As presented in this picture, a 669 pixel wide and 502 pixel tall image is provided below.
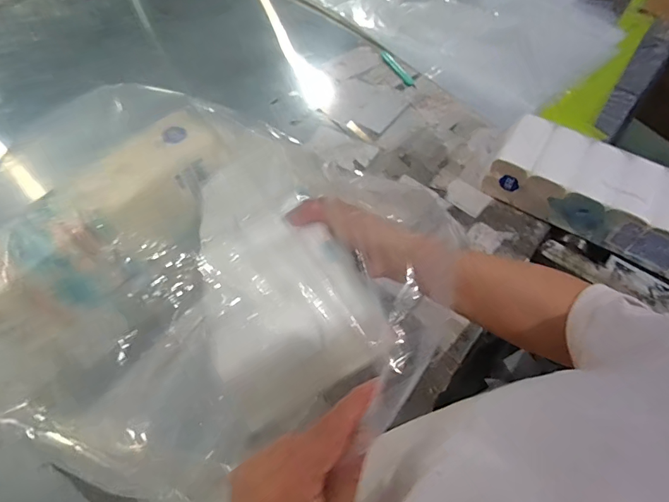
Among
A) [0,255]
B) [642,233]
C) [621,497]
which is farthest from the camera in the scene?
[642,233]

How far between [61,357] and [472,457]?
0.637m

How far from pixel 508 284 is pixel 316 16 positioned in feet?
3.037

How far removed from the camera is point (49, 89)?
3.050 feet

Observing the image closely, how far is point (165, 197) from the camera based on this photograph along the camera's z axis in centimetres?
64.2

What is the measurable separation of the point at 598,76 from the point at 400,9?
48.3 cm

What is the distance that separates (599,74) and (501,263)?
31.46 inches

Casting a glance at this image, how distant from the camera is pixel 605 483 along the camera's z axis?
183mm

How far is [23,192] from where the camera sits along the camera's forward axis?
594 millimetres

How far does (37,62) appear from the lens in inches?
38.44

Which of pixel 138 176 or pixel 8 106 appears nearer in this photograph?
pixel 138 176

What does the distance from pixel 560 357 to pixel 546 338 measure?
21 mm

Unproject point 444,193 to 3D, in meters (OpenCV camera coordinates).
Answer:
(0.201, -0.105, 0.752)

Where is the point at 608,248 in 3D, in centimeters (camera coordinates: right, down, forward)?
(46.2, -0.5, 67.8)

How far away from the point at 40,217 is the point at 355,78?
0.633 metres

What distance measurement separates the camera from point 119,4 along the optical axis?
1056 mm

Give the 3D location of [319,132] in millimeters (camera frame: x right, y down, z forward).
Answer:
(-25, -236, 846)

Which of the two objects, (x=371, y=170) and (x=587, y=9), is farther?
(x=587, y=9)

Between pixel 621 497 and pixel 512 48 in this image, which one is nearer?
pixel 621 497

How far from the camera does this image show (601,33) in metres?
1.005

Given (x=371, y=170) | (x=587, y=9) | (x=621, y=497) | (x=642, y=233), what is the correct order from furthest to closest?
(x=587, y=9), (x=371, y=170), (x=642, y=233), (x=621, y=497)

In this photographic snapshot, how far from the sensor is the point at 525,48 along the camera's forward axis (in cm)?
91.0

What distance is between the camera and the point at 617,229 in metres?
0.644
